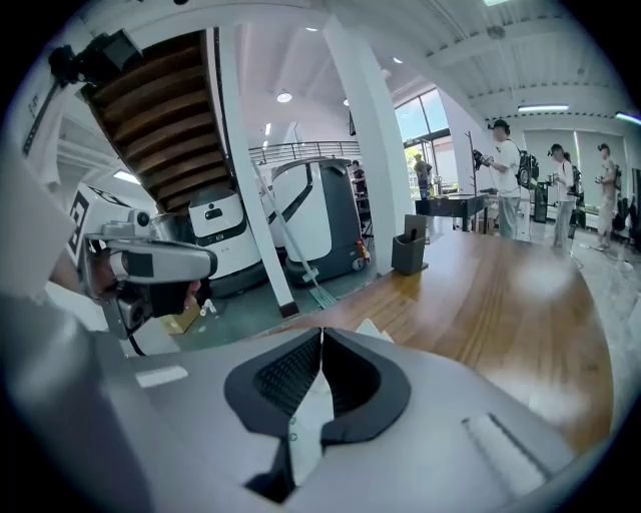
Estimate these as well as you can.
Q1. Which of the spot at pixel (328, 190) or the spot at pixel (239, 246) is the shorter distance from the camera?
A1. spot at pixel (328, 190)

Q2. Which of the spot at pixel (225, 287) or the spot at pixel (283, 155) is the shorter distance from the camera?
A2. spot at pixel (225, 287)

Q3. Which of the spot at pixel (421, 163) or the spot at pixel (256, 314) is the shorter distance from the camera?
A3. spot at pixel (256, 314)

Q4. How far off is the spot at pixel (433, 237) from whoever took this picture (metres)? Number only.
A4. 1.54

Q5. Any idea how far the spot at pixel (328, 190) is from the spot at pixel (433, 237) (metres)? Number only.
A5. 1.35

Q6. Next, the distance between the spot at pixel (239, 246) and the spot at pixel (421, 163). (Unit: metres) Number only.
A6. 5.16

